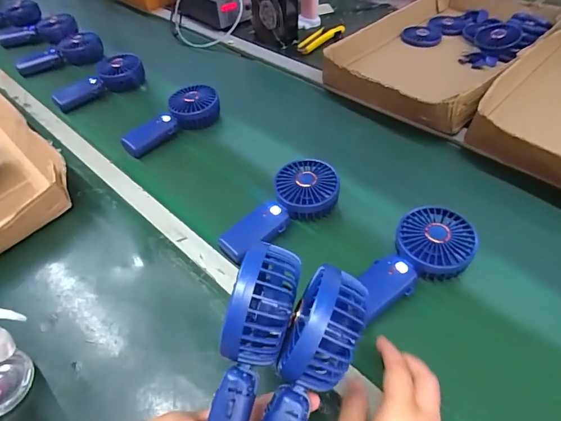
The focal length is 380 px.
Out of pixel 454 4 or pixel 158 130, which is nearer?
pixel 158 130

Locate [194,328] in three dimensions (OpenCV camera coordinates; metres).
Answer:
(-0.092, 0.125, 0.406)

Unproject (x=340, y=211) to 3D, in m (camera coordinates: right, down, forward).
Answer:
(0.085, 0.002, 0.535)

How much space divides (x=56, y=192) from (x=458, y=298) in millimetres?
512

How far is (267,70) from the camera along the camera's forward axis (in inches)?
32.85

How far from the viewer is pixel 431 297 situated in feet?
1.408

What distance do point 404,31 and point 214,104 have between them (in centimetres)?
49.0

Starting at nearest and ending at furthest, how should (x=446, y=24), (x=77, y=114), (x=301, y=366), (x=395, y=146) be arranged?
1. (x=301, y=366)
2. (x=395, y=146)
3. (x=77, y=114)
4. (x=446, y=24)

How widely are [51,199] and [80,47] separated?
489mm

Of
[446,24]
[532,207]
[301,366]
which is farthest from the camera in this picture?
[446,24]

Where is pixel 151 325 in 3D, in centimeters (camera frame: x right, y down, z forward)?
(-14.1, 12.5, 41.6)

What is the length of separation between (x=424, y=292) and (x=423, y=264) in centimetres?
3.4

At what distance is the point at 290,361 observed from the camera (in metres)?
0.255

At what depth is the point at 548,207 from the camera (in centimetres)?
52.2

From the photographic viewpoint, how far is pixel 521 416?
1.164 ft

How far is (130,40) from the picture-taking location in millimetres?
1085

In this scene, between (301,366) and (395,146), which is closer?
(301,366)

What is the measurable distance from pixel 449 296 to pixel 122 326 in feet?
1.198

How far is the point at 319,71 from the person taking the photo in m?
0.773

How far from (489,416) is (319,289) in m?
0.241

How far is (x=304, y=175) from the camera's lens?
0.515m

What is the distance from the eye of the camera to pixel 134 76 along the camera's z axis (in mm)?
747

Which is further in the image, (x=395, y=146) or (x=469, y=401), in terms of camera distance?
(x=395, y=146)
